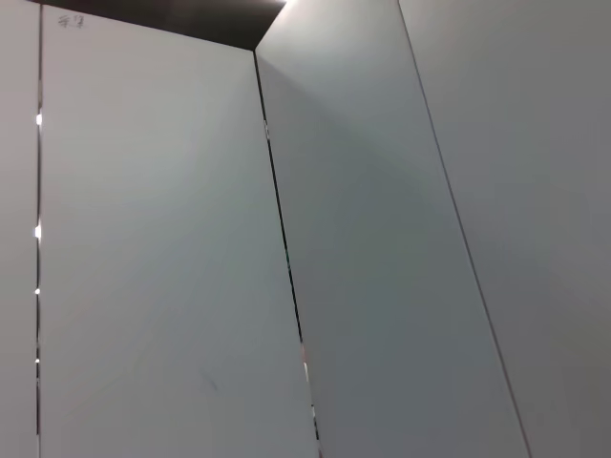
> camera distance: point x=242, y=364 less than point x=502, y=431?
No
> Need to know how much deeper point x=472, y=51 is than point x=567, y=379. Answer in centimetres. Digits only.
9.8
> how far away is point x=536, y=304 from the camera in this shot
Answer in centimetres. Digits only.
57.9
> What depth does the camera see point x=55, y=161 at (centimetres)? Digits only.
84.6
